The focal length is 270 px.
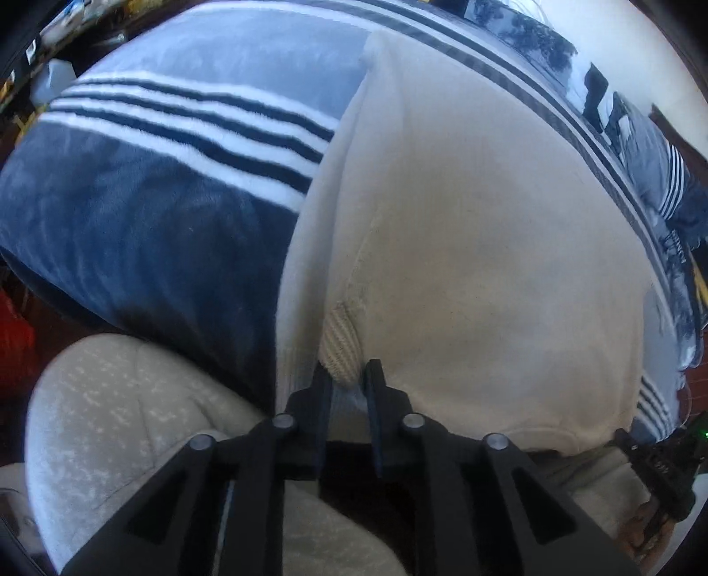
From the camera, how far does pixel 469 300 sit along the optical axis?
13.8cm

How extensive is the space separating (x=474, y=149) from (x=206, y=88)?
0.731ft

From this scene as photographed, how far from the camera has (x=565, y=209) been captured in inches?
6.88

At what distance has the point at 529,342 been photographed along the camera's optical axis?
14.1cm

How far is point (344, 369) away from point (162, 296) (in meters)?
0.10

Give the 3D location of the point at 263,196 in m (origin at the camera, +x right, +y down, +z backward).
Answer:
(-0.049, -0.057, -0.141)

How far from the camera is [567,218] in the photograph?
17.3 centimetres

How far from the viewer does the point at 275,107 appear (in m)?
0.16

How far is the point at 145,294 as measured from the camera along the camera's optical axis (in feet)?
0.37

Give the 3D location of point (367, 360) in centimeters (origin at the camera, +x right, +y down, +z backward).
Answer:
(0.8, 2.7, -11.5)

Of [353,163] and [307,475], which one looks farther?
[353,163]

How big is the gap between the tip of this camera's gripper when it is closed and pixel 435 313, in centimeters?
5.1

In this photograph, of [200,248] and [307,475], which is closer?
[307,475]

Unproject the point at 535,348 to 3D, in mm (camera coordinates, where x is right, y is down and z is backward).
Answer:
(116, 31, -141)

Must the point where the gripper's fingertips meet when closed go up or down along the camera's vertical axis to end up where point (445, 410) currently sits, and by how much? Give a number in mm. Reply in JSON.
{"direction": "down", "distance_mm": 22}

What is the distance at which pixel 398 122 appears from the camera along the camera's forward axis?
158 mm

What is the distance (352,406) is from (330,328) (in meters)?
0.04

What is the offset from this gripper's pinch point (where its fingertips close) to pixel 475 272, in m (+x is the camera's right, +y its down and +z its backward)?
(0.072, -0.049, -0.014)

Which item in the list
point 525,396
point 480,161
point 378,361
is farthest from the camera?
point 480,161

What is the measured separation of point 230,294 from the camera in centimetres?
12.4

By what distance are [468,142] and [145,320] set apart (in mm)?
243

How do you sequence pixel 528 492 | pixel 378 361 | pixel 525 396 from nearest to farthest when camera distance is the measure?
1. pixel 528 492
2. pixel 378 361
3. pixel 525 396

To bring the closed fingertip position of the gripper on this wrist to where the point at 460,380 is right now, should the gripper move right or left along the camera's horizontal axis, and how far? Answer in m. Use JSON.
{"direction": "right", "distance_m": 0.057}

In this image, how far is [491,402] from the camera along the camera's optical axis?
0.417 feet

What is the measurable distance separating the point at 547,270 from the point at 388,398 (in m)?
0.15

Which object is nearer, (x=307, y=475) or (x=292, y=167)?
(x=307, y=475)

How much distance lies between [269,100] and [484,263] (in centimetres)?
19.1
